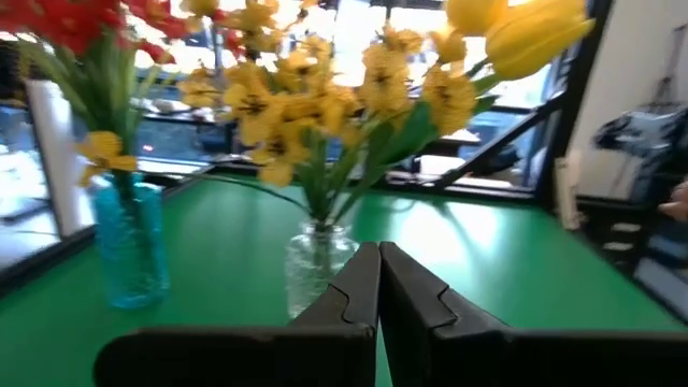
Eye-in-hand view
Input: Actual length of the yellow blossom at (447,92), please.
Output: That's around 3.5 centimeters.
Input: width of the yellow blossom at (447,92)?
Output: Close to 2.3 centimeters.
Input: Depth of the yellow flower at (101,146) from the viewer?
Output: The depth is 18.5 centimeters.
Input: Estimate the distance from the camera to the blue vase at (127,218).
Output: That's 31.9 centimeters.
Input: The yellow blossom at (447,92) — depth?
Output: Close to 17.4 centimeters.
